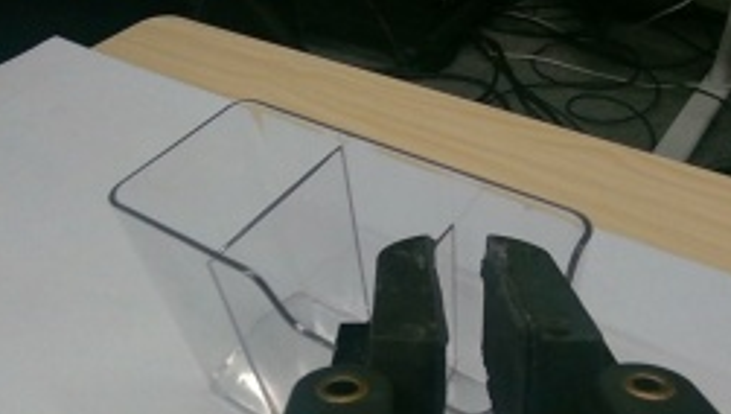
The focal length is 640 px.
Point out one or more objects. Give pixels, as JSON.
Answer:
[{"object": "container", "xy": [225, 240]}]

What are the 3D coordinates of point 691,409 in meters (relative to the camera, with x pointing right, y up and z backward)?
(0.034, -0.021, -0.063)

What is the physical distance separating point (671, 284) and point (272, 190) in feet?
0.57

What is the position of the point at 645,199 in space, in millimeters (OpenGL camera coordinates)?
(154, 4, -340)

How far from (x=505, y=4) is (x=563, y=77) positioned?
38.3cm

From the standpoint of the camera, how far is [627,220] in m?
0.33

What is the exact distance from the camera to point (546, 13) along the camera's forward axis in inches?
72.68

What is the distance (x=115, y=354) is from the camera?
274 millimetres

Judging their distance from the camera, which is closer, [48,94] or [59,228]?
[59,228]

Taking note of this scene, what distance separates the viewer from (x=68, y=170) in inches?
14.97

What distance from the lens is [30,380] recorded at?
0.882ft

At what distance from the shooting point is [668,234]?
32.0 cm

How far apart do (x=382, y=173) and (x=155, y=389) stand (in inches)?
5.43

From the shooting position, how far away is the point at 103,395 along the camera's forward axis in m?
0.26

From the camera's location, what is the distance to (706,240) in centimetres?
31.4

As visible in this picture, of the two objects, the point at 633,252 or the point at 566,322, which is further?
the point at 633,252

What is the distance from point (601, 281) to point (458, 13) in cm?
149.5

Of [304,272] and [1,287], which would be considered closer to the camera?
[304,272]
